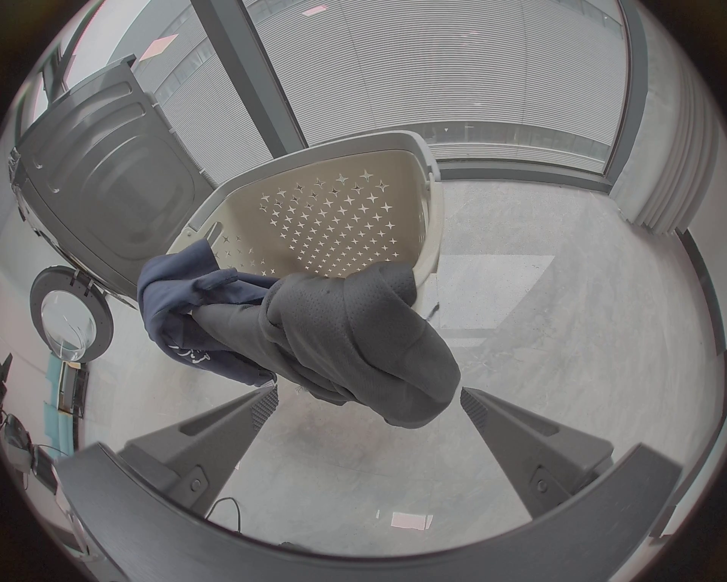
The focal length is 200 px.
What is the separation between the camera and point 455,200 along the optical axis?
63.1cm

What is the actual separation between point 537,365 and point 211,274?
1.918ft

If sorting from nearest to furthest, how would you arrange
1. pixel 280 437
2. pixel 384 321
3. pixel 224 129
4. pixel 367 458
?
pixel 384 321 < pixel 367 458 < pixel 280 437 < pixel 224 129

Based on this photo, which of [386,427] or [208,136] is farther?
[208,136]

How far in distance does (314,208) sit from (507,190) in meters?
0.732

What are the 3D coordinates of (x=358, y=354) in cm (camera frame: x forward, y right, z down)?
(9.2, -0.3, 3.1)

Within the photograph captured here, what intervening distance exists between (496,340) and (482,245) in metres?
0.279

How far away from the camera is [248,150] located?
70.6 cm

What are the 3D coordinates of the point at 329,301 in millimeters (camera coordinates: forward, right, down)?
(90, -16, 5)

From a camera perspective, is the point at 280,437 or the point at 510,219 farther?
the point at 510,219

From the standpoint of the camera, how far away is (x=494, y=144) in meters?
0.592

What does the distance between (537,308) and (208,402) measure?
37.15 inches

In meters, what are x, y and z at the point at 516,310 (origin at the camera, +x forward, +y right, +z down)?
(0.390, 0.358, 0.048)

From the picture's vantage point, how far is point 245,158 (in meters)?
0.745

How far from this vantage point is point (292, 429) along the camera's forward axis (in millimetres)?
375

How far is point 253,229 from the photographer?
372 millimetres

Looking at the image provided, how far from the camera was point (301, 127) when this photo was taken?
0.638 m

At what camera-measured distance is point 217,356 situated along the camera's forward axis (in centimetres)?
24.2

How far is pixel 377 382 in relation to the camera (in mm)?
99

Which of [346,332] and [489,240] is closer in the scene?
[346,332]

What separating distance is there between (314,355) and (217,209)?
14.42 inches

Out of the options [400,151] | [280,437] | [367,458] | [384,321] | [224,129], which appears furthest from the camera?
[224,129]

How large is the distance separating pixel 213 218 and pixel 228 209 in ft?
0.120
